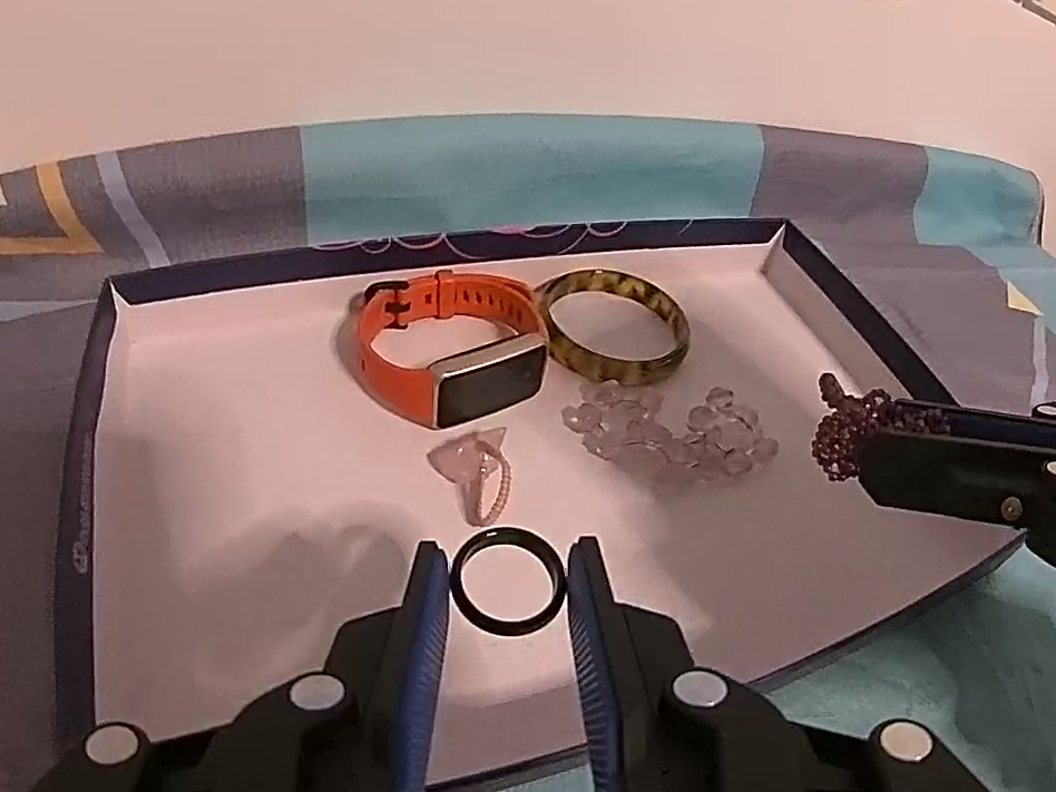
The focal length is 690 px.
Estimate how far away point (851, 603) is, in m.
0.19
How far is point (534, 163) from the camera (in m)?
0.32
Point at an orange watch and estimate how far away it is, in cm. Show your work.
Pixel: (476, 383)
Endpoints: (357, 365), (545, 331)
Size in the image = √((545 − 357)² + (365 − 331)²) = 191 px
Real size ≈ 6.3 cm
Distance from the camera = focal length × real size / size in the image = 690 × 6.3 / 191 = 22.8 cm
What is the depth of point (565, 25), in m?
0.30
